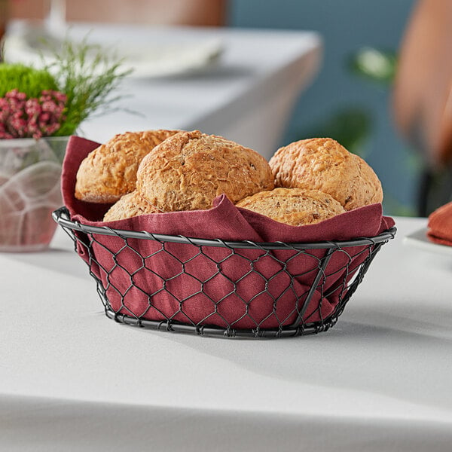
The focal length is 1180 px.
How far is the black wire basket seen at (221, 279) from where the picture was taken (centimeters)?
80.3
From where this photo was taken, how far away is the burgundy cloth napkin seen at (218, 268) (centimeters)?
80.0
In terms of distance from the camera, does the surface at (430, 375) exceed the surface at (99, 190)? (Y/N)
N
